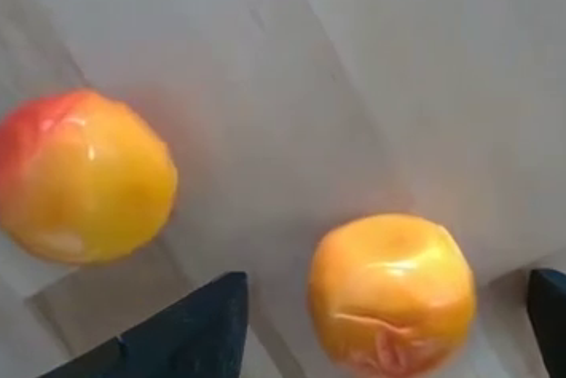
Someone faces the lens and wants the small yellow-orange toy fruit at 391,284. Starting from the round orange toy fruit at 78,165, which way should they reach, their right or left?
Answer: left
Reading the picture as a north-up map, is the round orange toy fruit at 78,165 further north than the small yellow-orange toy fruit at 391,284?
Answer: yes
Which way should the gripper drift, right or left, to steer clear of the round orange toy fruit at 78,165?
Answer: right
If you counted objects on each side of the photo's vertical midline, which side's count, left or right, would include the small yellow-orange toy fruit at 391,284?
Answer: right
